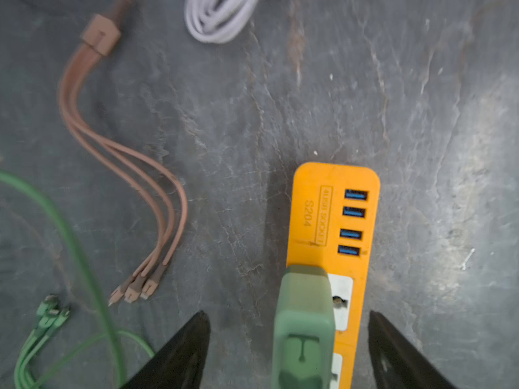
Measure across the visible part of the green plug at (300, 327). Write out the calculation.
Real size: about 2.6 cm
Endpoints: (273, 326), (335, 329)
Size in pixels = sqrt((335 - 273)^2 + (329 - 326)^2) = 62 px
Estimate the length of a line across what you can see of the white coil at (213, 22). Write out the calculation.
Real size: about 4.2 cm
Endpoints: (185, 22), (247, 22)
Size in pixels = 247 - 185 = 62 px
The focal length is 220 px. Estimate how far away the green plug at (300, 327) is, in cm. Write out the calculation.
Depth = focal length * real size / size in pixels = 220 * 2.6 / 62 = 9.2 cm
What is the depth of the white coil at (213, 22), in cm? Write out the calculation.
Depth = focal length * real size / size in pixels = 220 * 4.2 / 62 = 14.9 cm
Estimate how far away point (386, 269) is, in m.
0.156
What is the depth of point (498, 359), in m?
0.153
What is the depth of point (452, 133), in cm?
13.8
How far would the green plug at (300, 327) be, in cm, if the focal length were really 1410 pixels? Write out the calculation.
Depth = focal length * real size / size in pixels = 1410 * 2.6 / 62 = 59.1 cm
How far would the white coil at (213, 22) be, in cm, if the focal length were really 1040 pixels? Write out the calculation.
Depth = focal length * real size / size in pixels = 1040 * 4.2 / 62 = 70.5 cm
